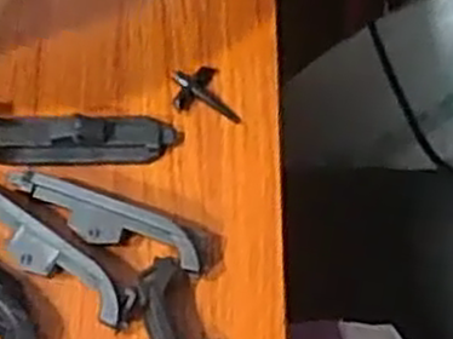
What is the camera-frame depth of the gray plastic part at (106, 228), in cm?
31.6
